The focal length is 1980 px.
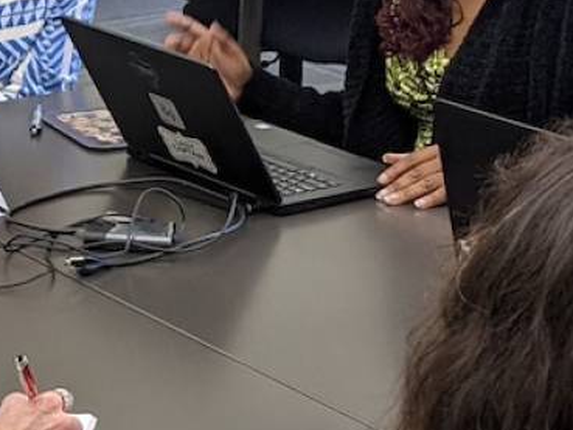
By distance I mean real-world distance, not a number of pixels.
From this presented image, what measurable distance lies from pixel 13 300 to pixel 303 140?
82 cm

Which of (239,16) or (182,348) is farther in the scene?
(239,16)

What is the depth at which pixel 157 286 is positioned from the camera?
2441mm

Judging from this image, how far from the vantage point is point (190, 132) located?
9.09 ft

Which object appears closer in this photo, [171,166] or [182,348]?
[182,348]

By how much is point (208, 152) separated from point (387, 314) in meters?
0.49

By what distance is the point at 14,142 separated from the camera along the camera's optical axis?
3073 mm

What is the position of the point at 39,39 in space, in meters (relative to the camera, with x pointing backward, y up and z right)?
(-3.54, 0.32, -0.44)

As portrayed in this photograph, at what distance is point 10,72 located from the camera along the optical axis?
352 cm

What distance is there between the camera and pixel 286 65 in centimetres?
535

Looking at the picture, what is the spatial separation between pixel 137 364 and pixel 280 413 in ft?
0.66

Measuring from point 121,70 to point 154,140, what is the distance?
0.13 m

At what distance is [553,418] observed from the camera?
1.27 meters

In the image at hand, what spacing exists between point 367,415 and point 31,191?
34.9 inches

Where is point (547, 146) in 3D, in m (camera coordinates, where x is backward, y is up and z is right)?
(-1.40, 0.05, 0.18)

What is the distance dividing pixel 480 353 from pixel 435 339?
63 mm

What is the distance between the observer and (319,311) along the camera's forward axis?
2.37 metres

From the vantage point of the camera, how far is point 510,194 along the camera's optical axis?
1.35m

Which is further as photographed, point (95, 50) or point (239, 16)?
point (239, 16)

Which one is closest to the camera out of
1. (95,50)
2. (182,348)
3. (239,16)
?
(182,348)

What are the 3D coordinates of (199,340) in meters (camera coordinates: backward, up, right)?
(-2.26, -0.14, -0.10)

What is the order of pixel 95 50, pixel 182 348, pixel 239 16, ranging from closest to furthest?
pixel 182 348 < pixel 95 50 < pixel 239 16

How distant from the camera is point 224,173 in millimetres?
2777
